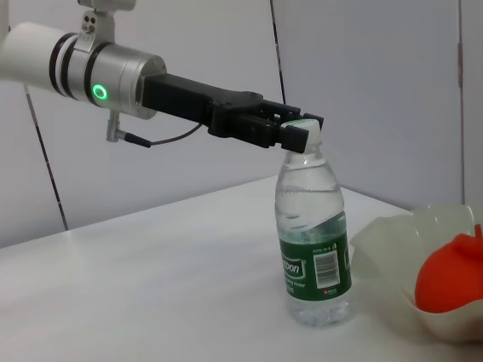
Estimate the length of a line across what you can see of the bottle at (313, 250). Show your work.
Actual size ≈ 18.0 cm
Edges: (300, 120), (322, 326)
Size in pixels = √((322 - 300)² + (326 - 120)²) = 207 px
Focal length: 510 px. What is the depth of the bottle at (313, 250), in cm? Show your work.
Depth = focal length × actual size / size in pixels = 510 × 18.0 / 207 = 44.3 cm
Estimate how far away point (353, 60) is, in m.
0.726
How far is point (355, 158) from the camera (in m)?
0.788
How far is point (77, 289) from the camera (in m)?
0.608
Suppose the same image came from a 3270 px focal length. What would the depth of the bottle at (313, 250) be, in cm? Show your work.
Depth = focal length × actual size / size in pixels = 3270 × 18.0 / 207 = 284.3 cm
